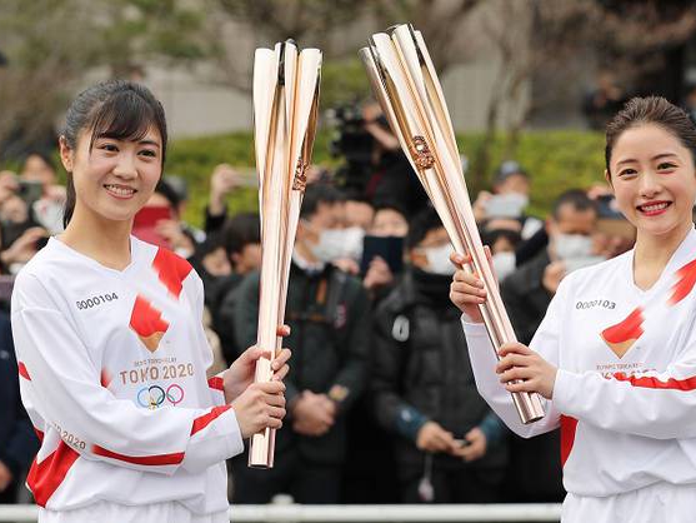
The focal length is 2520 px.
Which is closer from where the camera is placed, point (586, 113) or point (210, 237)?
point (210, 237)

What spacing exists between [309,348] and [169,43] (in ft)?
40.6

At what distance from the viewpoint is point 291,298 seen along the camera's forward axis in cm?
935

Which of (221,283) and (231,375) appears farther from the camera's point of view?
(221,283)

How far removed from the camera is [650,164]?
5.15 meters

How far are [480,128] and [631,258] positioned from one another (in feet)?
69.1

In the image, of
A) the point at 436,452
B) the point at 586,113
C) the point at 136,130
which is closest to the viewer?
the point at 136,130

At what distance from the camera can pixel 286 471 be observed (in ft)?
30.5

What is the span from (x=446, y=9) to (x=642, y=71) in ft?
17.8

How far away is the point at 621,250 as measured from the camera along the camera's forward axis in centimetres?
989

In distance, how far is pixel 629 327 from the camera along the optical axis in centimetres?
520

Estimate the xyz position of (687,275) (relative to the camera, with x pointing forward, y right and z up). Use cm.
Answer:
(521, 70, -3)

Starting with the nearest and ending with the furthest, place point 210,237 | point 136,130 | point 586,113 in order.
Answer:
point 136,130 → point 210,237 → point 586,113

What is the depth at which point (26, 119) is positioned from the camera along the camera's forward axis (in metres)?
21.5

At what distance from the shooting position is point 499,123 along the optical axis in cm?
2666

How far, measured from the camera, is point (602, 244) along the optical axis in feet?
33.3

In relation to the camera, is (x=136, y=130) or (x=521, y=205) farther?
(x=521, y=205)

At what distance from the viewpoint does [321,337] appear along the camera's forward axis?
9.34 meters

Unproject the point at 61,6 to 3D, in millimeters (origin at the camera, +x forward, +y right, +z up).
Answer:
(21739, -2463, 2189)

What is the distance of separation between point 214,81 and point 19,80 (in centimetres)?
204

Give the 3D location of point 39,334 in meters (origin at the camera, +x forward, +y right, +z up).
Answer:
(4.85, -0.59, -0.14)

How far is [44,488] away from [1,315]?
4286mm

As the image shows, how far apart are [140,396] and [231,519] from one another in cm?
305
